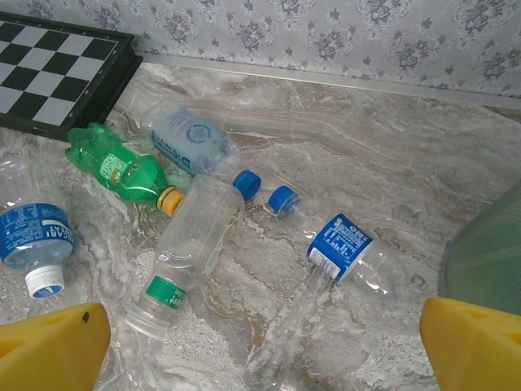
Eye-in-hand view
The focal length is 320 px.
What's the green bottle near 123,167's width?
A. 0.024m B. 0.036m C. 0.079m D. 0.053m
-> D. 0.053m
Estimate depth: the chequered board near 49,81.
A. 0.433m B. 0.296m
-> A. 0.433m
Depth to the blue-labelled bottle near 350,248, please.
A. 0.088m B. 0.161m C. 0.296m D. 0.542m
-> C. 0.296m
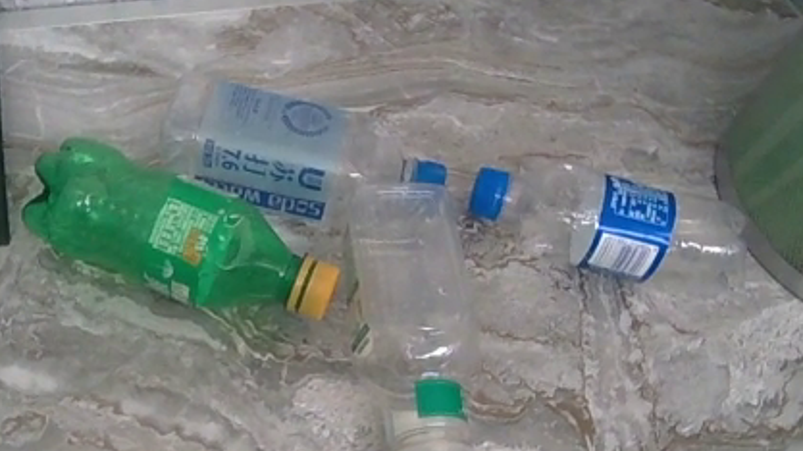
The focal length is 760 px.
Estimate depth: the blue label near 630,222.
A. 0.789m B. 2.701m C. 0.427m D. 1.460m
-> C. 0.427m
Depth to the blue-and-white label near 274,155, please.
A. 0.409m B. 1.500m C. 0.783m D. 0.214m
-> A. 0.409m
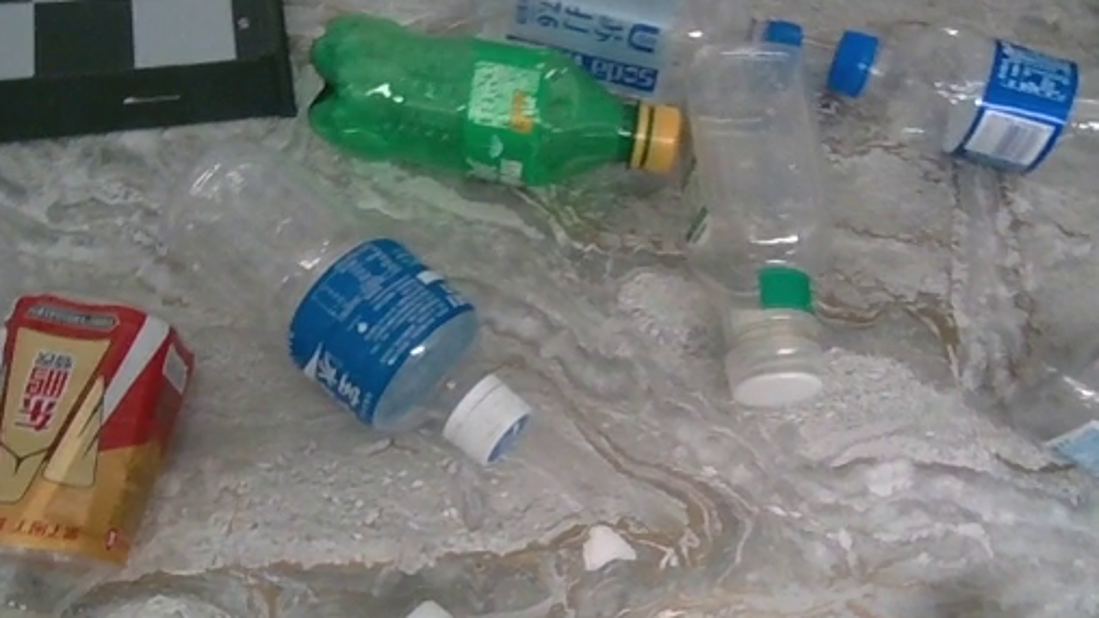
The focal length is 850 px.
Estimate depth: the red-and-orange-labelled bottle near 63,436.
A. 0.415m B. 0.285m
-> B. 0.285m
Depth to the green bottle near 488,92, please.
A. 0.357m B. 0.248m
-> A. 0.357m
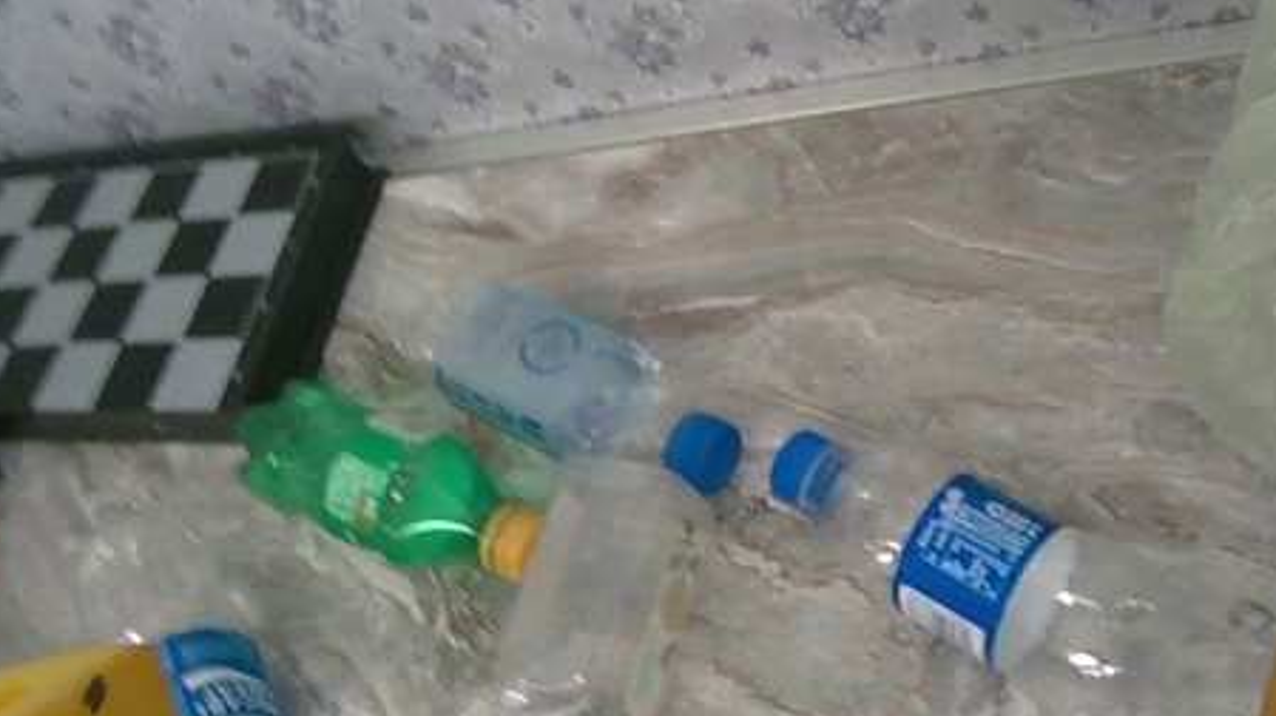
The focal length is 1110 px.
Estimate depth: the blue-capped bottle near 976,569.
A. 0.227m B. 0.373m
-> B. 0.373m
